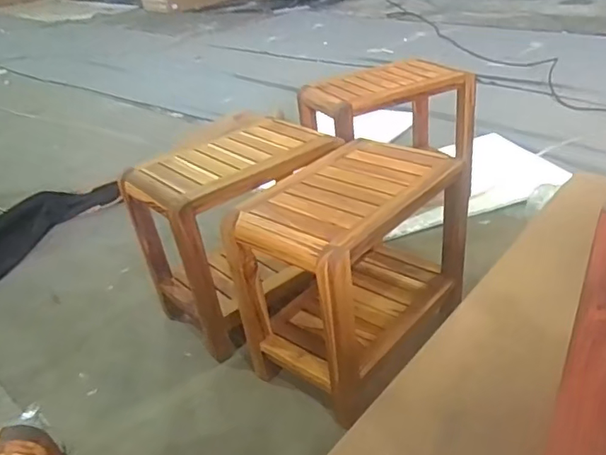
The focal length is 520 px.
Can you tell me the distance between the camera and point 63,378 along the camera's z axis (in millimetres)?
1497

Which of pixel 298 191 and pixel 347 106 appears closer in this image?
pixel 298 191

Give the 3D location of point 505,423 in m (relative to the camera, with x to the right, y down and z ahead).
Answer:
(0.282, 0.272, 0.683)

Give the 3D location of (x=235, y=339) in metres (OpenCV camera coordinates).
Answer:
(-0.179, 0.308, 1.419)

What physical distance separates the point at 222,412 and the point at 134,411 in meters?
0.245

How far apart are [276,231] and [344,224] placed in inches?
5.10

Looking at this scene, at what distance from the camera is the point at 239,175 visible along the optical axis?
125.8 cm

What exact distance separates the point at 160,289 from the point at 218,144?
0.460m

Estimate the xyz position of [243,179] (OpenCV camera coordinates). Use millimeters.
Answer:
(-133, -107, 1258)

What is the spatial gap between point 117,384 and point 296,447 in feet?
1.891

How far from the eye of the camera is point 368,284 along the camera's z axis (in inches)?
53.34

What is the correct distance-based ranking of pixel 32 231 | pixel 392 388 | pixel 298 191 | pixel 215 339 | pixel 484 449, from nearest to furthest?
pixel 484 449
pixel 392 388
pixel 298 191
pixel 215 339
pixel 32 231

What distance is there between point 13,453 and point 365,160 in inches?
34.49

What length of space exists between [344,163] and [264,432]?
0.636 meters

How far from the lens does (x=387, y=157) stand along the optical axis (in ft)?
4.009

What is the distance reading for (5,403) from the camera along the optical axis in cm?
141.8

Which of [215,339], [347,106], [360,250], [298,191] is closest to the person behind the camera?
[360,250]

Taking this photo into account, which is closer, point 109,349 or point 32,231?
point 109,349

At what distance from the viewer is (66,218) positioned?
2.194 m

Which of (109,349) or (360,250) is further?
(109,349)

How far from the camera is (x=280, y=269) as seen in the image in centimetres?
149.9

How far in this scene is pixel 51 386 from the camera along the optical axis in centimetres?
147.7

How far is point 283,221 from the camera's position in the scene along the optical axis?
1039 millimetres
